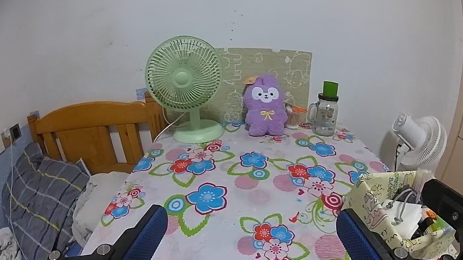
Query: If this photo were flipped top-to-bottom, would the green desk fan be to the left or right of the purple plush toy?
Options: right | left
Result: left
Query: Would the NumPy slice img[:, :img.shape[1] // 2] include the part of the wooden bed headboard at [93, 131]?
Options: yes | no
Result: yes
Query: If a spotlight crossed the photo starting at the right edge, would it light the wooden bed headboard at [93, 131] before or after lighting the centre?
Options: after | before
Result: after
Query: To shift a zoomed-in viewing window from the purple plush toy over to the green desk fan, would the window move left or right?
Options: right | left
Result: left
